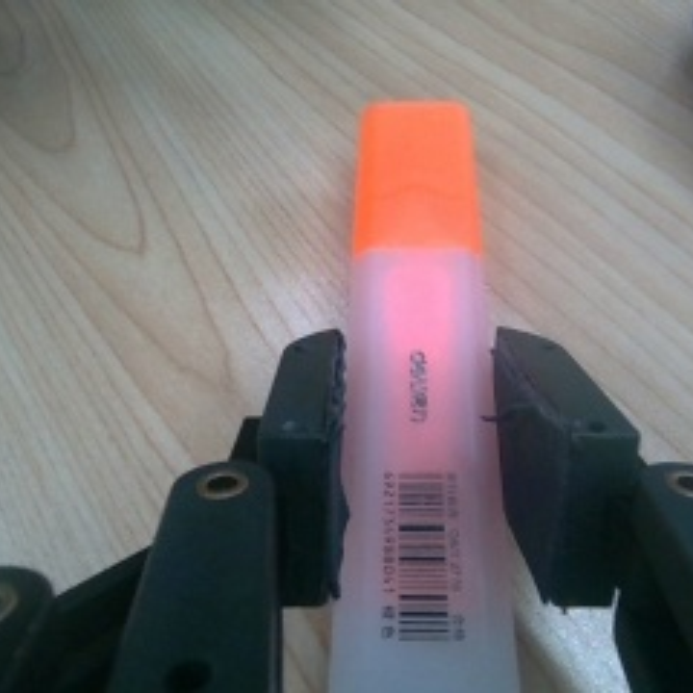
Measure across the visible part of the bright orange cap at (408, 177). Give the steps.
True size ≈ 2.1 cm
Endpoints: (359, 177), (474, 177)
Size in the image = 474 − 359 = 115 px
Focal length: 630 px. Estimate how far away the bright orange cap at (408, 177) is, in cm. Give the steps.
Distance from the camera = focal length × true size / size in the image = 630 × 2.1 / 115 = 11.5 cm
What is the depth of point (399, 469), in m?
0.08
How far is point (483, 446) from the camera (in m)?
0.09
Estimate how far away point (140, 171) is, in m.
0.15
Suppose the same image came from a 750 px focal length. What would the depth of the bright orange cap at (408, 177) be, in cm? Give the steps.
Distance from the camera = focal length × true size / size in the image = 750 × 2.1 / 115 = 13.7 cm
